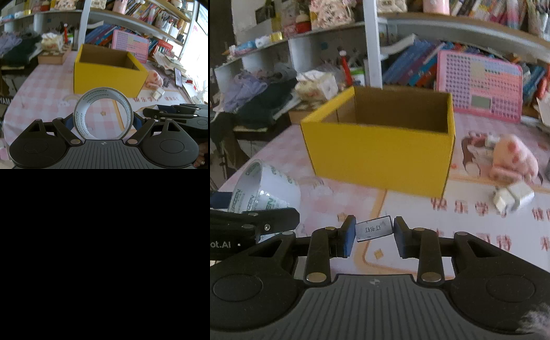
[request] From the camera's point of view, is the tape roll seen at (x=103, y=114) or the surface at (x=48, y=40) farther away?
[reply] the surface at (x=48, y=40)
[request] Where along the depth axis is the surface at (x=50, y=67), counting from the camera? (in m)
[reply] about 0.417 m
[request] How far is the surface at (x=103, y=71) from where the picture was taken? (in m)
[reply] about 0.276 m
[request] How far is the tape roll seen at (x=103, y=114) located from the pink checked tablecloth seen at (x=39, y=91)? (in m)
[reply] about 0.239 m
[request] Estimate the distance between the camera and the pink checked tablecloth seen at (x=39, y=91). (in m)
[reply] about 0.290 m
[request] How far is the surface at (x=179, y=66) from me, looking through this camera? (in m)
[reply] about 0.594 m
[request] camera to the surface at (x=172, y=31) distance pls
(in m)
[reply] about 0.561 m
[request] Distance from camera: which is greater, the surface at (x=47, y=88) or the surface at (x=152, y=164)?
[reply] the surface at (x=47, y=88)
